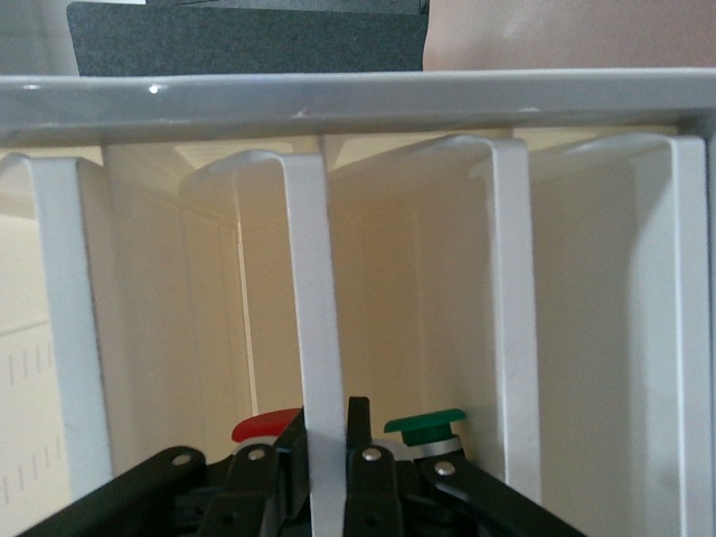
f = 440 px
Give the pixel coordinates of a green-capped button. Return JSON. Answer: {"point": [425, 422]}
